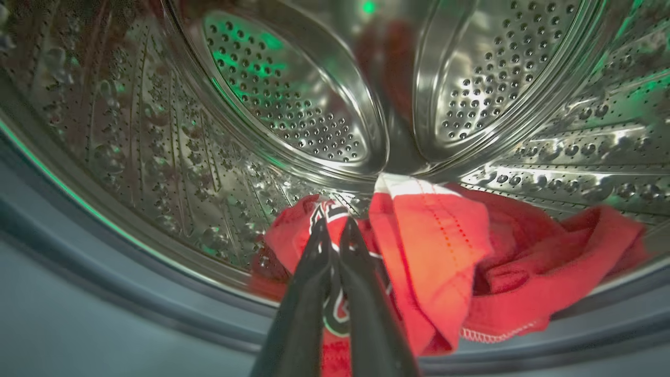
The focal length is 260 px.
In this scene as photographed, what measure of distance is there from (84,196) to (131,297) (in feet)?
0.22

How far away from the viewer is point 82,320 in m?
0.11

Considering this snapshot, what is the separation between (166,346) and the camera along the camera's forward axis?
13.0 centimetres

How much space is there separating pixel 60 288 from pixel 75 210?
44mm

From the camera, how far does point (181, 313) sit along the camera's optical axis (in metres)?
0.14

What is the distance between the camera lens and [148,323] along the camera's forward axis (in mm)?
131

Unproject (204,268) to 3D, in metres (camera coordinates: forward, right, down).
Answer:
(0.170, -0.088, 0.045)

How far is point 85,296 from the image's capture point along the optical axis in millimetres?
118

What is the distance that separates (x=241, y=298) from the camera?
16.5 cm

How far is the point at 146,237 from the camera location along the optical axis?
0.16m

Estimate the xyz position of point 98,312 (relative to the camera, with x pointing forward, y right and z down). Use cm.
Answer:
(11.9, -11.7, 5.4)

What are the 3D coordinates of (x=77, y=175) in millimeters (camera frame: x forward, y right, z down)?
(143, -153, -16)

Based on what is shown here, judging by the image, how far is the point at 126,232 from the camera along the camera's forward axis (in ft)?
0.50

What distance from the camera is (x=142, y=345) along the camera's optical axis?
124 millimetres
